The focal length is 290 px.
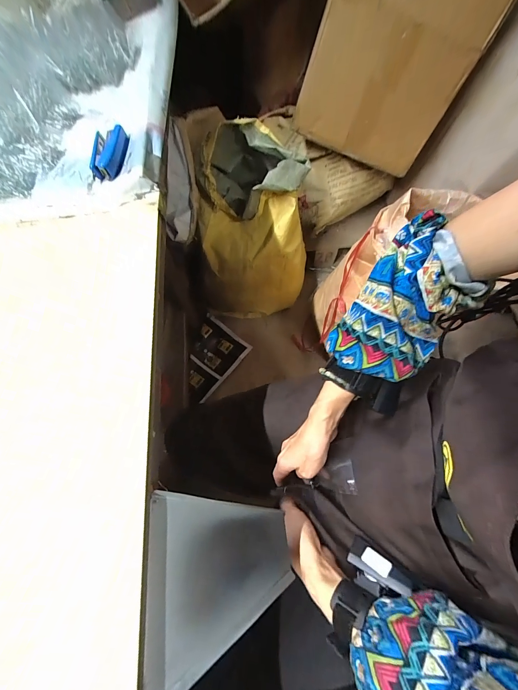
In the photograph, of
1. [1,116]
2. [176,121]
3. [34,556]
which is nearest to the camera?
[34,556]

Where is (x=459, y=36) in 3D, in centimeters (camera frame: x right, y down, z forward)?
(47.5, -72.9, 67.7)

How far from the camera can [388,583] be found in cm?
29.9

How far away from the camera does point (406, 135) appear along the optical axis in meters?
0.93

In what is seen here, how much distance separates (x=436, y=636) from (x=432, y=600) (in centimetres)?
3.1

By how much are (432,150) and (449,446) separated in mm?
956

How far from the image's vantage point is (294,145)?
984 millimetres

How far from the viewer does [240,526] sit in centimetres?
29.7

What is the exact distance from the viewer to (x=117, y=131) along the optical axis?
0.41 m

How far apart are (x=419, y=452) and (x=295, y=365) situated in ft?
2.54

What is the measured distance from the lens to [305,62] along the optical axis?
1.16 m

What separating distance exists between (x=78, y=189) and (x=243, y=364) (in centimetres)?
72.7

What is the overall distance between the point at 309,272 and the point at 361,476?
0.92 metres

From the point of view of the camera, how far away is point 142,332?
0.45m

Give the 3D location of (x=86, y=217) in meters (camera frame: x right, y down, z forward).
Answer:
(-0.229, -0.169, 0.379)

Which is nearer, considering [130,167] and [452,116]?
[130,167]

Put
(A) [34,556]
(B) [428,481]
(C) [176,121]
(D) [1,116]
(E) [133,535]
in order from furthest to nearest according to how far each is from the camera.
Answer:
(C) [176,121]
(D) [1,116]
(E) [133,535]
(A) [34,556]
(B) [428,481]

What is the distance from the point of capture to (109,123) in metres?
0.45

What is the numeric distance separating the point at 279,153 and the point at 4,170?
0.66 metres

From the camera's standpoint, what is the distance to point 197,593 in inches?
10.24

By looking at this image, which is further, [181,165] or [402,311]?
[181,165]

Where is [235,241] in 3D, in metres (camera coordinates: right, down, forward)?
(-0.071, -0.311, 0.856)
